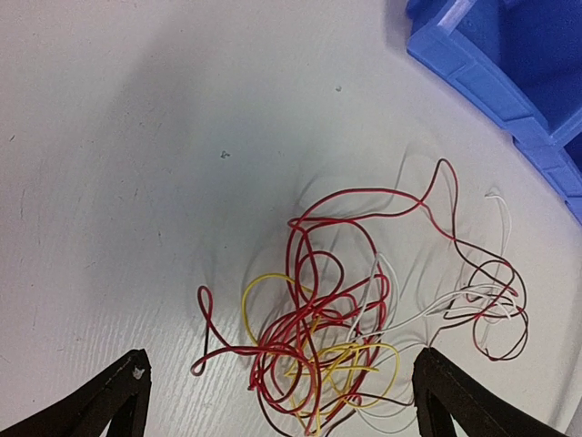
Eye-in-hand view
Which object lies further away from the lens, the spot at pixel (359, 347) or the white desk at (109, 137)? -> spot at pixel (359, 347)
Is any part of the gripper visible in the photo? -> Yes, at the bottom edge.
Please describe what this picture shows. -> The picture shows a tangle of red, yellow, white and dark strands resting on a pale surface, with part of a blue plastic container at the upper right and two black gripper fingers at the bottom edge.
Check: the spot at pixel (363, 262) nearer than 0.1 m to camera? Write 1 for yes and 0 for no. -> 0
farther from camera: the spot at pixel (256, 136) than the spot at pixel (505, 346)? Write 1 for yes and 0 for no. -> 0
